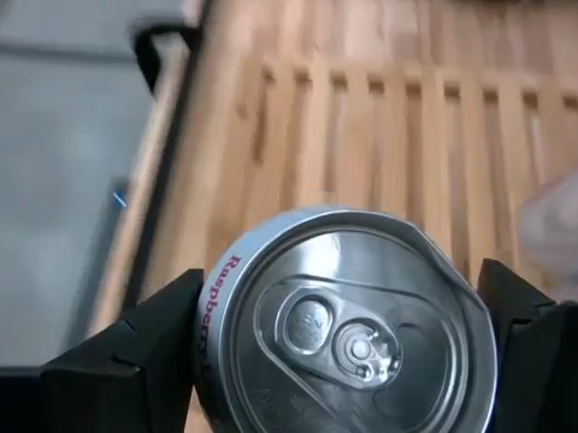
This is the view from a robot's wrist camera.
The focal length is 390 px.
Q: From where this photo was taken, how far away is the spot at 526,217?
A: The depth is 0.24 m.
Q: What depth does the camera see the spot at 314,165 at?
A: About 0.27 m from the camera.
Q: The spot at 517,21 and the spot at 334,112: distance?
A: About 0.41 m, straight-line.
Q: Which is closest to the camera between the spot at 547,65 and the spot at 90,348?
A: The spot at 90,348 is in front.
Q: I need to know which of the spot at 334,112 and the spot at 517,21 is farther from the camera.
A: The spot at 517,21 is more distant.
Q: depth of the spot at 288,342
A: The spot at 288,342 sits about 0.08 m away.
